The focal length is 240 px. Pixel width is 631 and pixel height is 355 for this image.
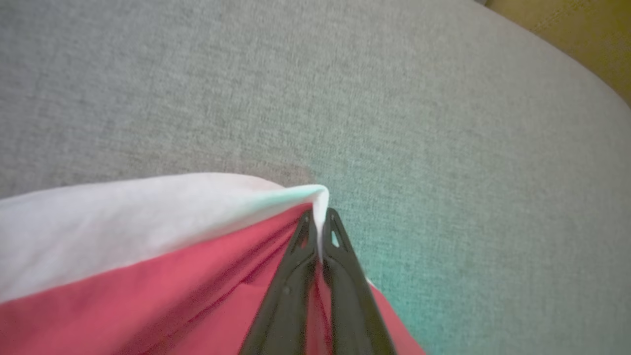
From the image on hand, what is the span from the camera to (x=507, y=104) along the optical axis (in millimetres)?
143

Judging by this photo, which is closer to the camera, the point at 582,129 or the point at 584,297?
the point at 584,297

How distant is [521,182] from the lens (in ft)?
0.441

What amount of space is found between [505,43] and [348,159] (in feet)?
0.476

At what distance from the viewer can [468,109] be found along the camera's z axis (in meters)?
0.135

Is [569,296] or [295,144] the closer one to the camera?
[295,144]

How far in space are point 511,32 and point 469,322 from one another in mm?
192

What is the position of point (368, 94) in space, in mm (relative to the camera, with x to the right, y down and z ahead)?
(27, -52, 123)

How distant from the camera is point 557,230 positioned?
5.39 inches

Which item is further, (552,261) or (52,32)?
(552,261)

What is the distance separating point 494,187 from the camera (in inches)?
5.11

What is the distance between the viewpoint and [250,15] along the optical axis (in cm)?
11.5

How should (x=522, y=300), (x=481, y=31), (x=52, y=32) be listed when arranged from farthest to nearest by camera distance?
1. (x=481, y=31)
2. (x=522, y=300)
3. (x=52, y=32)

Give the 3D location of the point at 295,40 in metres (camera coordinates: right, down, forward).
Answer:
(-0.010, -0.077, 0.118)

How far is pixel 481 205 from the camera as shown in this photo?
0.126 m

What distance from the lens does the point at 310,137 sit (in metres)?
0.113

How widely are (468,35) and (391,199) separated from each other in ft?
0.394

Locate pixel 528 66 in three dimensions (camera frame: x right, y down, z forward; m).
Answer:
(0.144, -0.089, 0.158)

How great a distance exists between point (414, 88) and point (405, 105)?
0.012 meters

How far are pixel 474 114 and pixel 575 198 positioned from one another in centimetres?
8.8

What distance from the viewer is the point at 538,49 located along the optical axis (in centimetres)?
16.7

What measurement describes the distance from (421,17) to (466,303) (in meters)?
0.159

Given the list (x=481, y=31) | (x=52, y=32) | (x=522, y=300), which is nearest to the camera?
(x=52, y=32)
